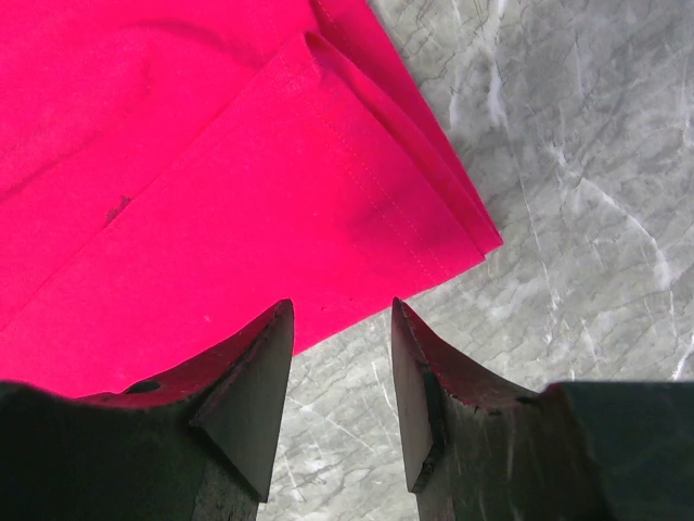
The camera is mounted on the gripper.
Query: From where this photo was taken, how far away is the surface at (568, 240)? I need it in centimetres. Answer in JSON.
Result: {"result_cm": 18.0}
Query: For the surface at (415, 48) and the surface at (208, 398), whose distance to the camera is larger? Answer in JSON.
Result: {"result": "surface at (415, 48)"}
Query: Am I right that the surface at (159, 234) is closer to the camera than the surface at (177, 30), or not? Answer in JSON.
Result: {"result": false}
Query: How far away does the surface at (535, 154) sit from the point where this was shot? I need it in centimetres. Answer in JSON.
Result: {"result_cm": 16.7}
